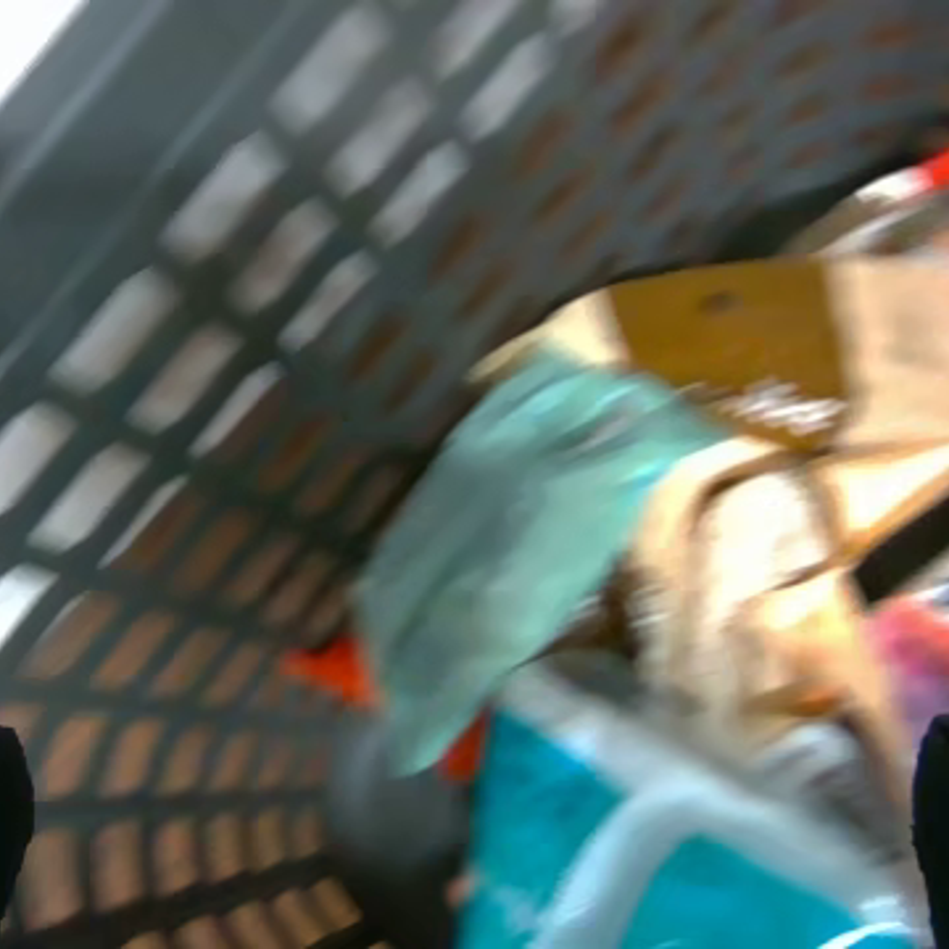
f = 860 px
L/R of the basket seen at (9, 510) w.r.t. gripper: left
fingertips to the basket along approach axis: 9 centimeters
